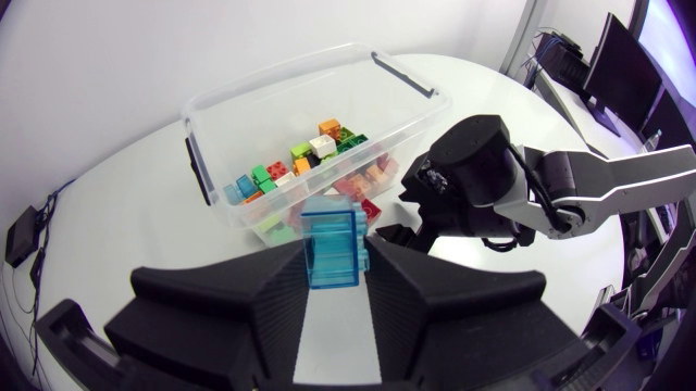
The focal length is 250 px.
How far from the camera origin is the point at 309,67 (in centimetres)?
33.2

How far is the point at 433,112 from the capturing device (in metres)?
0.254

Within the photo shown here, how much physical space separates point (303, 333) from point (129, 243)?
334mm

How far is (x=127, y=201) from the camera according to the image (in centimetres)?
35.3

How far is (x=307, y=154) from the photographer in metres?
0.401

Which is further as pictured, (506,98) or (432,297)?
(506,98)

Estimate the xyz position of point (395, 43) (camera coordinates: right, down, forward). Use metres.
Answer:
(0.182, -0.422, 0.685)

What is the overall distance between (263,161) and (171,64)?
0.310 metres

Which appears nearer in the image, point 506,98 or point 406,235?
point 406,235

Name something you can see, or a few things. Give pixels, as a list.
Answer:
- clear container [273,76]
- see-through blue brick [332,230]

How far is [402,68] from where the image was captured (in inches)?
12.48

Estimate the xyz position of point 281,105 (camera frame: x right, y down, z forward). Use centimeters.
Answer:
(-8.3, -10.5, 34.5)

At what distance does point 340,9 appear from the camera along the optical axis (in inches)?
19.99

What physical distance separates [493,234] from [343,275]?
0.183m

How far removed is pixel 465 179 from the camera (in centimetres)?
17.2

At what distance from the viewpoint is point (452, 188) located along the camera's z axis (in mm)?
224

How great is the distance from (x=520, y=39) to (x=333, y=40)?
699 mm

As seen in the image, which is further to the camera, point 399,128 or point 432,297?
point 399,128
